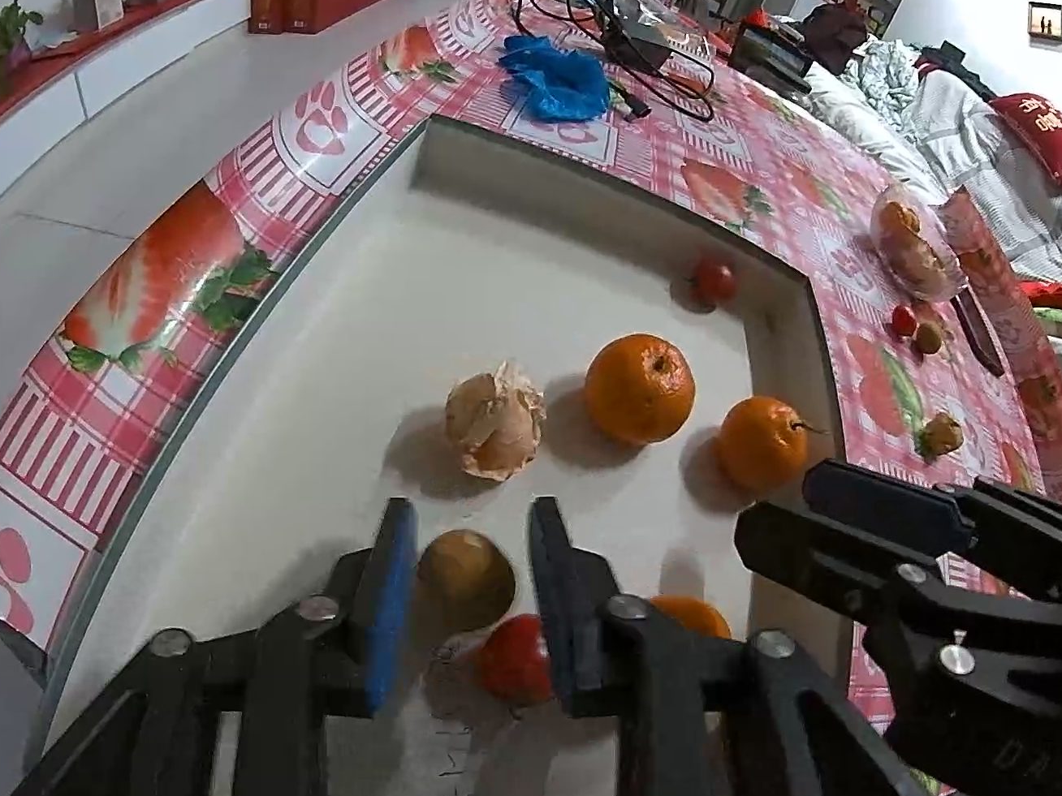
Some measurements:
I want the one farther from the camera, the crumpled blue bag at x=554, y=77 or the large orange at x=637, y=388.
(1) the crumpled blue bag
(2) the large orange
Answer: (1)
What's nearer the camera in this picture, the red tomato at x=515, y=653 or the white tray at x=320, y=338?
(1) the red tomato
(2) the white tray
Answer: (1)
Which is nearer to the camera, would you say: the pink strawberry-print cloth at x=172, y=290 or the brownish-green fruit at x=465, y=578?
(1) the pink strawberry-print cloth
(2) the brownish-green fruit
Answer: (2)
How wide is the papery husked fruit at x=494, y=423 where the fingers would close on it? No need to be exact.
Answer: 0.03 metres
